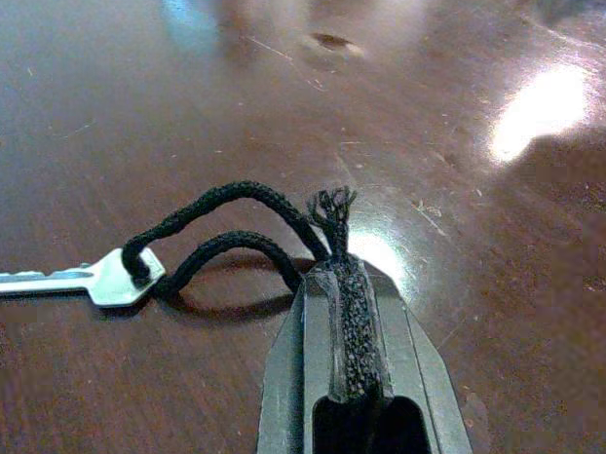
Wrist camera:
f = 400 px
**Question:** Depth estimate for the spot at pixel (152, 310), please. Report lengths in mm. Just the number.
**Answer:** 111

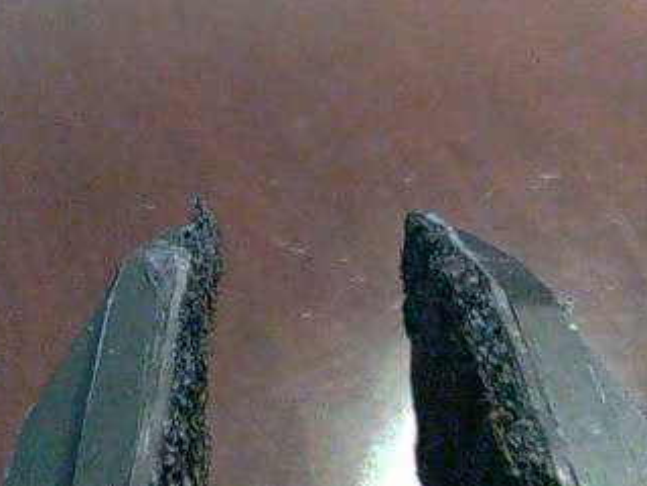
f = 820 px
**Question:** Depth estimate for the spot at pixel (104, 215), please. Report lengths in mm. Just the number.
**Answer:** 203

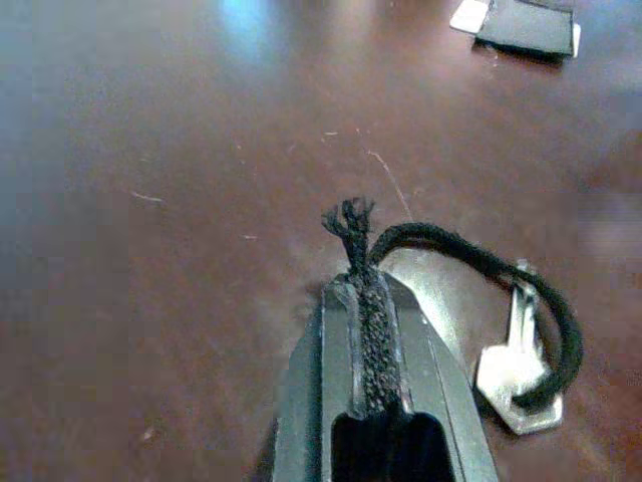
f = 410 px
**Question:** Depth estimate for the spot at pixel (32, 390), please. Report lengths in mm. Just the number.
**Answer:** 105

